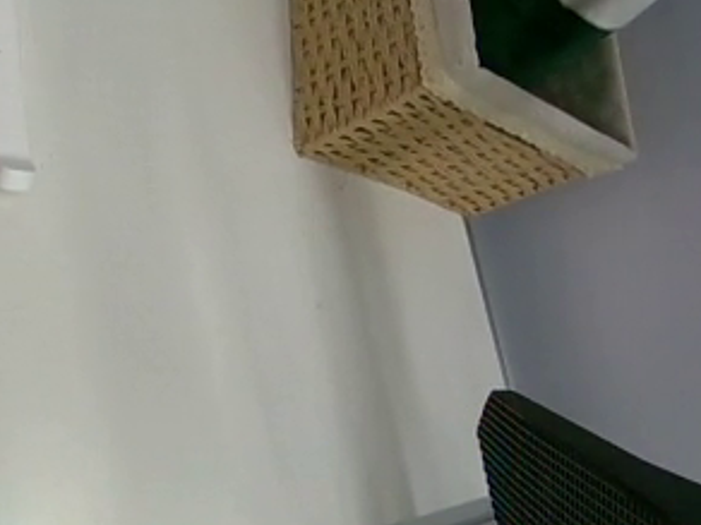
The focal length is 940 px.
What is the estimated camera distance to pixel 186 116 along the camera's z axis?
28.48 inches

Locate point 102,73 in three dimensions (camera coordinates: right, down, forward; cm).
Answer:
(-18.2, -13.9, 67.3)

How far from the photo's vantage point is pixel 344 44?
79.9 centimetres

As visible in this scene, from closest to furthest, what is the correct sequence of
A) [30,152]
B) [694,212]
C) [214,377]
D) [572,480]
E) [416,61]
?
1. [572,480]
2. [30,152]
3. [214,377]
4. [416,61]
5. [694,212]

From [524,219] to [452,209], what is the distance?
108mm

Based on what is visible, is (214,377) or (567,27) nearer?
(214,377)

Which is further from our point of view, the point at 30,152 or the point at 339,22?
the point at 339,22

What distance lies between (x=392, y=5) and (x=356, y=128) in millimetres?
100

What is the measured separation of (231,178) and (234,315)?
0.375 feet

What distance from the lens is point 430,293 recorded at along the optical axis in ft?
2.945

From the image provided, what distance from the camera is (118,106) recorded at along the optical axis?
2.217 ft

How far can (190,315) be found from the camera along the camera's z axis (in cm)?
67.1

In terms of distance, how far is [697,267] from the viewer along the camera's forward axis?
0.908 meters

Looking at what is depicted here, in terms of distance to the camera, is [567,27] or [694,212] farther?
[694,212]

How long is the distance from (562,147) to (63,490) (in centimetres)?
50.8

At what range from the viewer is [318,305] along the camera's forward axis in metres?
0.777

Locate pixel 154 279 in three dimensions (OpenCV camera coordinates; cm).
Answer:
(-14.0, 1.2, 65.6)

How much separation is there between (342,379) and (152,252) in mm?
203

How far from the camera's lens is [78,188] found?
62.8 cm

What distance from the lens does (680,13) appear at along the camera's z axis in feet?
3.028

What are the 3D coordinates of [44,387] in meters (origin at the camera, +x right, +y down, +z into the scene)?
(-0.192, 0.078, 0.565)

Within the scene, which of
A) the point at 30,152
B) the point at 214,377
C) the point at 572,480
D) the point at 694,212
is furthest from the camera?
the point at 694,212

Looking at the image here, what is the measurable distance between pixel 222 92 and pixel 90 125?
0.142 metres
